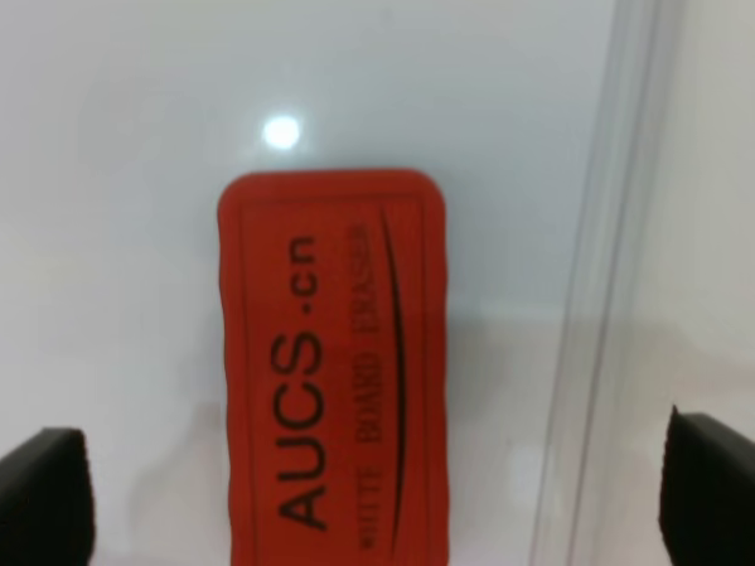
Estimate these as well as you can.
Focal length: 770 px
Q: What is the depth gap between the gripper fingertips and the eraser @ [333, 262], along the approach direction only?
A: 3.5 in
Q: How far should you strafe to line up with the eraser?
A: 0.2 in to the left
